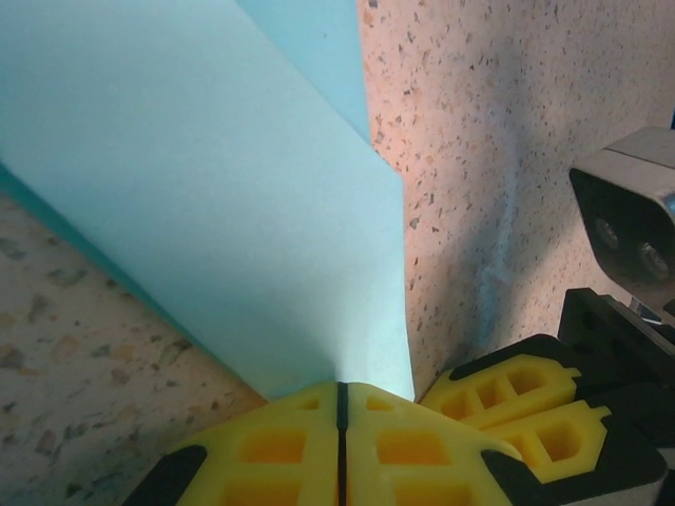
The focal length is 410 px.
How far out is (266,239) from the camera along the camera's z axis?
0.075 metres

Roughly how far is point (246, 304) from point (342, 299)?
2.5cm

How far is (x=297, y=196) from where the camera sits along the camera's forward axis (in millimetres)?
79

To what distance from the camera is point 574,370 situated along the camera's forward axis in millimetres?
124

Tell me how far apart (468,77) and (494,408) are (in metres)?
0.099

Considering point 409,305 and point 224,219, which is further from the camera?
point 409,305

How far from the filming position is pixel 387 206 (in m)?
0.101

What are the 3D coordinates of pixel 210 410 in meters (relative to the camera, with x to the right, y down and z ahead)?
(-0.024, 0.030, 0.078)

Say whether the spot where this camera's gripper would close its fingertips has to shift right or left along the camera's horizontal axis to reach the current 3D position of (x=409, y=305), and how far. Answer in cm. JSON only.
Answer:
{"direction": "right", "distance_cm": 2.0}

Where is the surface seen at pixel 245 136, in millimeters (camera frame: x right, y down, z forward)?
(-15, -19, 69)

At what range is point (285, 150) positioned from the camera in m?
0.075

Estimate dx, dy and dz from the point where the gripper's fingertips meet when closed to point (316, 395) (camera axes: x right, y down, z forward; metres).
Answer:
(-0.005, -0.006, -0.011)

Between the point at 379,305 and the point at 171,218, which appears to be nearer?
the point at 171,218

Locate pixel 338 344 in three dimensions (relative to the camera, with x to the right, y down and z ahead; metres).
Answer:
(0.000, 0.021, 0.094)

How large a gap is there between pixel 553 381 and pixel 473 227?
54 mm

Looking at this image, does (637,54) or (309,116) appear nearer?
(309,116)

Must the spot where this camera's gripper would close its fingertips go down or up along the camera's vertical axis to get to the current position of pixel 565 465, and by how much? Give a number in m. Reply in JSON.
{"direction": "down", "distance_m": 0.019}

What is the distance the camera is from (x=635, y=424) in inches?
4.10

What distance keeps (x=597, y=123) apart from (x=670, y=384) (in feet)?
0.559

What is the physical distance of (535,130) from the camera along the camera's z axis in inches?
6.47

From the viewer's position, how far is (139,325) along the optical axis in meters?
0.064

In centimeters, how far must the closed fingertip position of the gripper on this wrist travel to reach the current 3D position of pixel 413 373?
4.8

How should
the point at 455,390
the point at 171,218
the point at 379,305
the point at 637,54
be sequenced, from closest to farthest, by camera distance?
the point at 171,218 < the point at 379,305 < the point at 455,390 < the point at 637,54

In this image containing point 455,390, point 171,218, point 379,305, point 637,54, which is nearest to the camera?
point 171,218

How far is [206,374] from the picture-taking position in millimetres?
75
